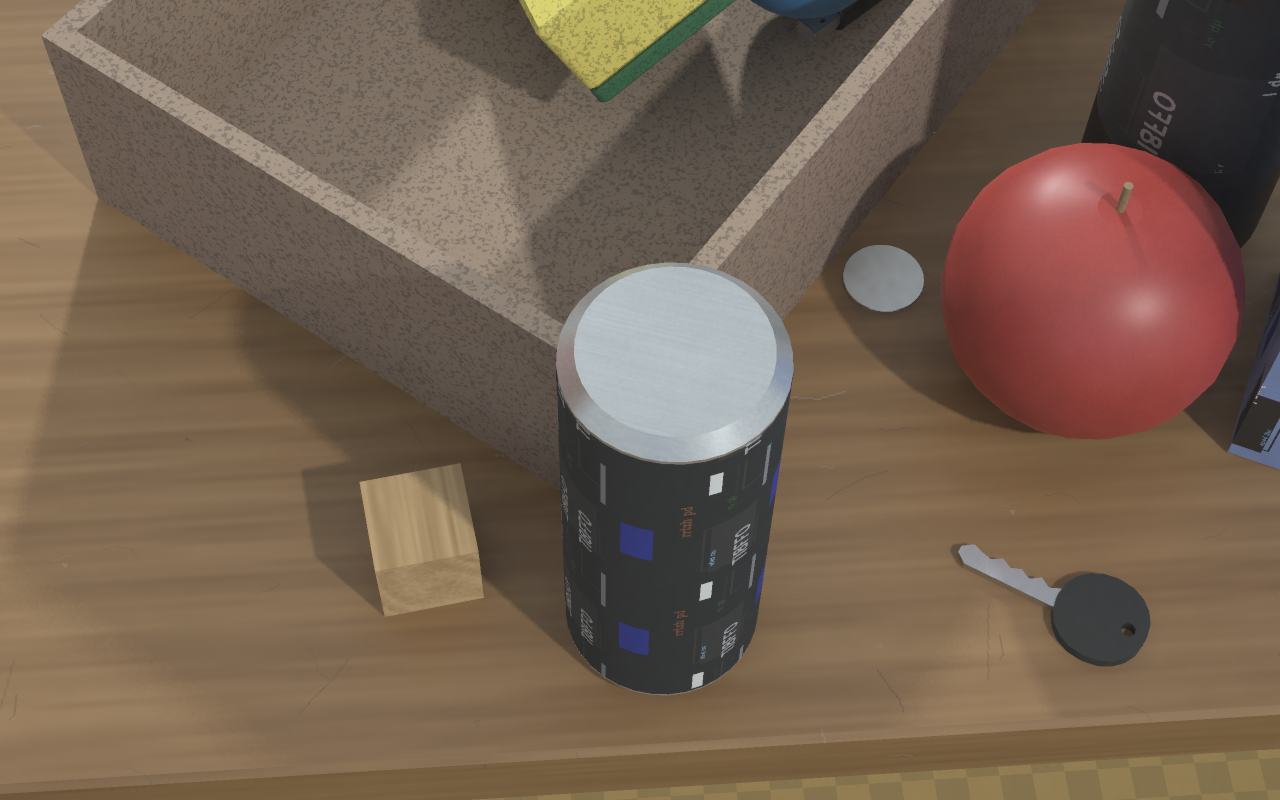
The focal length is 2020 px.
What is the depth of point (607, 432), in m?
0.438
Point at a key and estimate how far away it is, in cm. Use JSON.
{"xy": [1077, 608], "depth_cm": 55.9}
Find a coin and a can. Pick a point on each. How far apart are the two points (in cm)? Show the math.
Coin: at (883, 279), depth ≈ 61.9 cm
Can: at (668, 471), depth ≈ 44.0 cm
Offset across the image ≈ 8.6 cm
Depth offset = 61.9 - 44.0 = 17.9 cm
Distance = √(offset across the image² + depth offset²) = √(8.6² + 17.9²) = 19.9 cm
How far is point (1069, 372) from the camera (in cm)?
54.0
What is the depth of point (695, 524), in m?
0.461
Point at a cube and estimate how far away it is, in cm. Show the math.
Pixel: (422, 539)
Edges: (409, 473), (435, 606)
Span in the image = √((435 - 409)² + (606 - 473)²) = 136 px
True span ≈ 3.8 cm
Depth = focal length · true span / span in the image = 2020 · 3.8 / 136 = 56.4 cm
